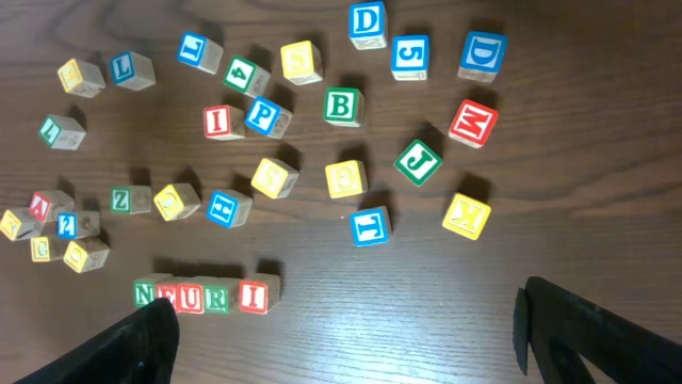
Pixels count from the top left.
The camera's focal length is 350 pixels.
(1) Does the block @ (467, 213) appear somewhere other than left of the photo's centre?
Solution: yes
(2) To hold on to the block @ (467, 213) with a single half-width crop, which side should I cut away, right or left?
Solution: left
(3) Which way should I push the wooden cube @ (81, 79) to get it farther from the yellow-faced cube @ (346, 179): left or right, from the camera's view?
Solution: left
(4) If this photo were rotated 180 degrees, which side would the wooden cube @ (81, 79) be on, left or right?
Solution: right
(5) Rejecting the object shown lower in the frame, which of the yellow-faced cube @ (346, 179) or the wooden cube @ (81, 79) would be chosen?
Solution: the wooden cube
